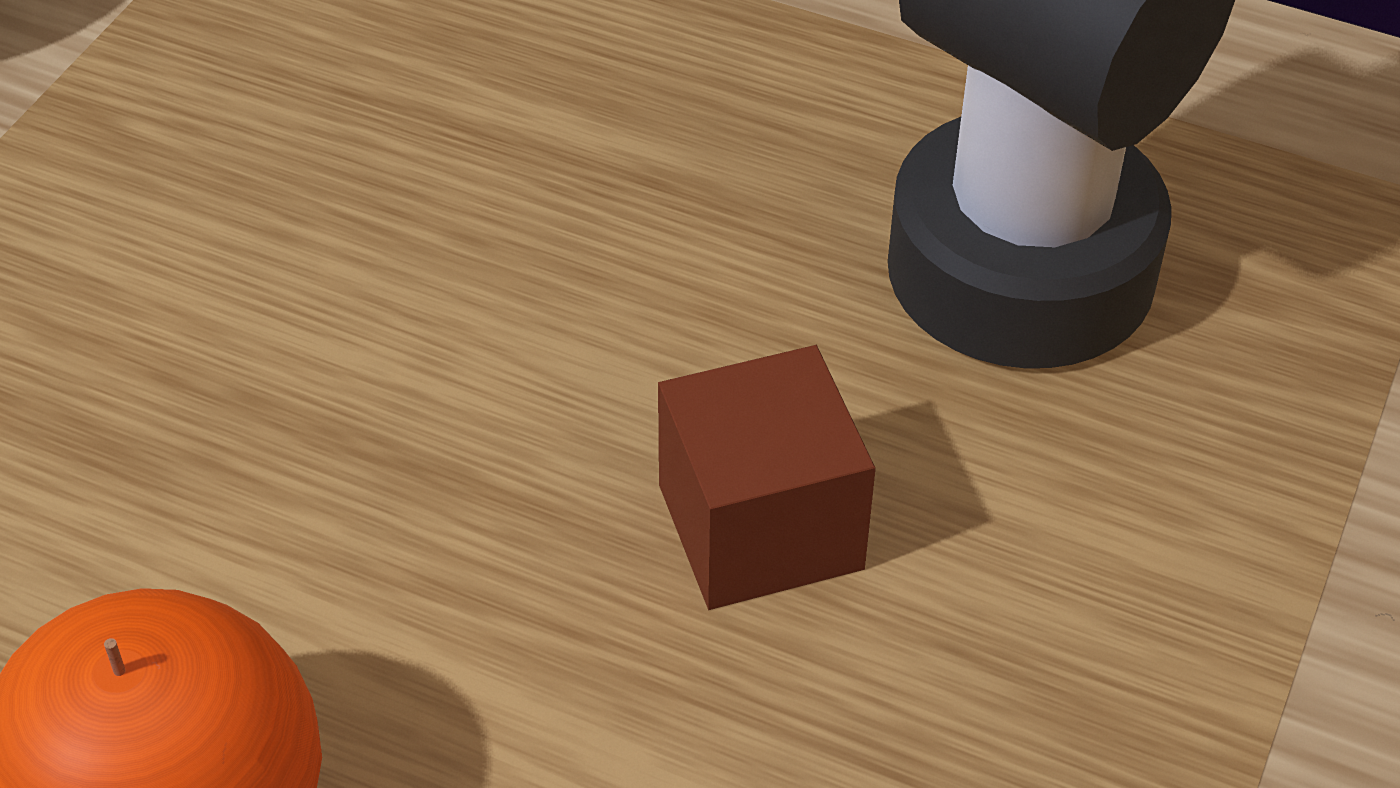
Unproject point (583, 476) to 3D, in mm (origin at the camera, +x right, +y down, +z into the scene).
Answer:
(-31, 22, 592)

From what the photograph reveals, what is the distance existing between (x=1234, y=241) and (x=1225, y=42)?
89 millimetres

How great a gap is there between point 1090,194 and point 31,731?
0.30 meters

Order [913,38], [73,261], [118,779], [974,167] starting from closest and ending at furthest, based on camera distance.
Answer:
[118,779]
[974,167]
[73,261]
[913,38]

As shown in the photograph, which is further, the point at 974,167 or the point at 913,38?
the point at 913,38

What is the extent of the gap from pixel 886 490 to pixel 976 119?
99 millimetres

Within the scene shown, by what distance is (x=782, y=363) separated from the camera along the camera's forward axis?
1.844 ft

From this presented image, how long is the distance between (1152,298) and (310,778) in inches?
10.77

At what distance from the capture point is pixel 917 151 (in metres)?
0.62

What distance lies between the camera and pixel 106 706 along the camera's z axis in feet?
1.52

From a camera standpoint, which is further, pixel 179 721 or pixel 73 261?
pixel 73 261

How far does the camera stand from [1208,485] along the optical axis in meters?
0.59

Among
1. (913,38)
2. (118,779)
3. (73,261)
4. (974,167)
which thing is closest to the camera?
(118,779)

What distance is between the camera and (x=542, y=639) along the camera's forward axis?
1.830 ft

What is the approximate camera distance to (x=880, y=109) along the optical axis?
68.6cm

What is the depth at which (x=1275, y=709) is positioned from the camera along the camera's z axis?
546mm

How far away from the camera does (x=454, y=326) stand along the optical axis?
24.65 inches

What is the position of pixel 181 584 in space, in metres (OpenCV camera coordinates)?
(-0.131, 0.048, 0.568)

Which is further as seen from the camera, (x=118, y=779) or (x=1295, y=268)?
(x=1295, y=268)

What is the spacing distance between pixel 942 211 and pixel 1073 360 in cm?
5.4

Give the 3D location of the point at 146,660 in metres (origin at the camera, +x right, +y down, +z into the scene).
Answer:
(-0.116, 0.056, 0.471)

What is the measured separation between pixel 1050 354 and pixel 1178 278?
57 millimetres

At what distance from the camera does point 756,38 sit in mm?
707
